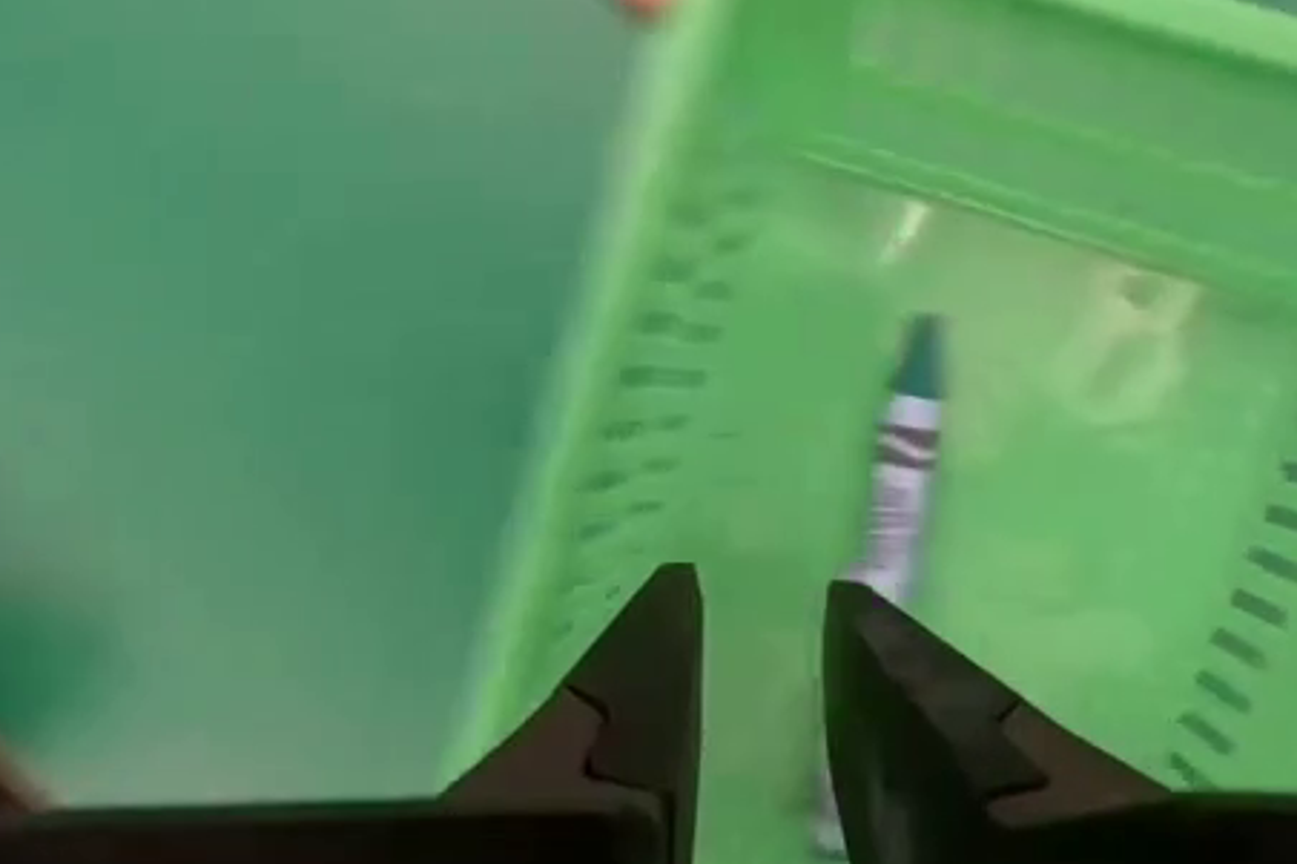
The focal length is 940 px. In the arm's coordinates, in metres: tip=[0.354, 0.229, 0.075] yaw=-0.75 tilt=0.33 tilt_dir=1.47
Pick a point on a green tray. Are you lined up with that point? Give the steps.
Green tray: at (1126, 374)
Spot straight below the gripper: (795, 538)
Offset right in the picture ≈ 0.053 m
Offset up in the picture ≈ 0.029 m
Picture right, in the arm's axes = (cos(yaw), sin(yaw)) = (cos(-0.75), sin(-0.75)) = (0.732, -0.682)
Picture up, in the arm's axes = (-sin(yaw), cos(yaw)) = (0.682, 0.732)
Move = offset right * picture right + offset up * picture up = 0.053 * (0.732, -0.682) + 0.029 * (0.682, 0.732) = (0.059, -0.015) m
Goal = tip + move = (0.354, 0.229) + (0.059, -0.015) = (0.413, 0.214) m
Distance to move = sqrt(0.059^2 + (-0.015)^2) = 0.061 m
Lined up (within 0.02 m)? 0.061 >= 0.02, so no
